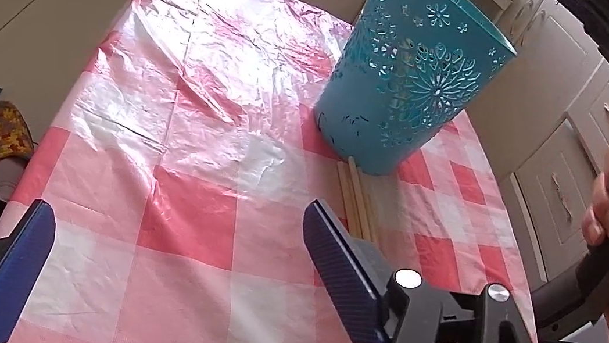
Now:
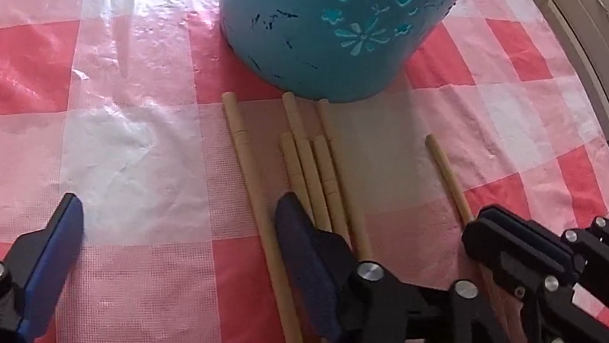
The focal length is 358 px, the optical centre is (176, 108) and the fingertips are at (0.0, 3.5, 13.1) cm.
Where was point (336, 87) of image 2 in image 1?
[367, 163]
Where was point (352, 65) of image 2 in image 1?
[378, 153]
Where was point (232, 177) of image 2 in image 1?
[319, 187]
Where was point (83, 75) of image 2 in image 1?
[248, 113]
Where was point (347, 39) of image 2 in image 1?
[384, 137]
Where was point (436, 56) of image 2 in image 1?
[415, 168]
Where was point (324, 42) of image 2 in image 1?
[374, 136]
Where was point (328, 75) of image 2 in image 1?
[367, 155]
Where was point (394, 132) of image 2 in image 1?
[389, 195]
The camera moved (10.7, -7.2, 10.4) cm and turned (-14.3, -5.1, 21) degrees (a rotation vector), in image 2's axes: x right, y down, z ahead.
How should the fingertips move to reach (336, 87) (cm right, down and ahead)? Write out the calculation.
Match in image 1: (367, 163)
Lens distortion: large, but it has little effect on this depth
Without the rotation = (367, 163) rotated by (14.3, 5.1, -21) degrees = (404, -8)
Shift in y = -8 - 87 = -95 px
Pixels from centre = -8 - 108 = -116 px
Depth = (focal length * move down - pixels from centre * move ahead) / shift = (358 * (-7.2) - (-116) * 10.4) / (-95) = (-2577.6 - (-1206.4)) / (-95) = -1371.2 / (-95) = 14.4 cm
Right of the camera: about 6.9 cm
Down from the camera: about -0.9 cm
Offset = (right, down, depth) - fingertips = (6.9, -0.9, 14.4) - (0.0, 3.5, 13.1) = (6.9, -4.4, 1.3) cm
Is that point where the fingertips would close? no
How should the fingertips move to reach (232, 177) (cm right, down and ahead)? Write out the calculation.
Match in image 1: (319, 187)
Lens distortion: large, but it has little effect on this depth
Without the rotation = (319, 187) rotated by (14.3, 5.1, -21) degrees = (359, 36)
Shift in y = 36 - 177 = -141 px
Pixels from centre = 36 - 108 = -72 px
Depth = (focal length * move down - pixels from centre * move ahead) / shift = (358 * (-7.2) - (-72) * 10.4) / (-141) = (-2577.6 - (-748.8)) / (-141) = -1828.8 / (-141) = 13.0 cm
Right of the camera = (x - centre x) * depth / focal length = (232 - 176) * 13.0 / 358 = 2.0 cm
Down from the camera = (y - centre y) * depth / focal length = (177 - 108) * 13.0 / 358 = 2.5 cm
Offset = (right, down, depth) - fingertips = (2.0, 2.5, 13.0) - (0.0, 3.5, 13.1) = (2.0, -1.0, -0.1) cm
Is that point where the fingertips would close? maybe
